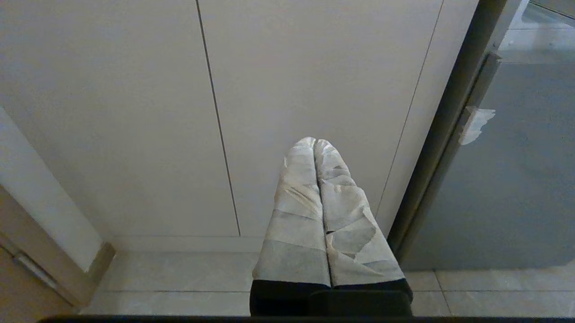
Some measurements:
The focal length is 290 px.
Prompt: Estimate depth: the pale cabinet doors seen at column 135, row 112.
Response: 83.0 cm

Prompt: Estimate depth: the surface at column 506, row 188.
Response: 91.5 cm

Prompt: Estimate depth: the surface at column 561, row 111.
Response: 71.8 cm

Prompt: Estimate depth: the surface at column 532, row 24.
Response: 63.1 cm

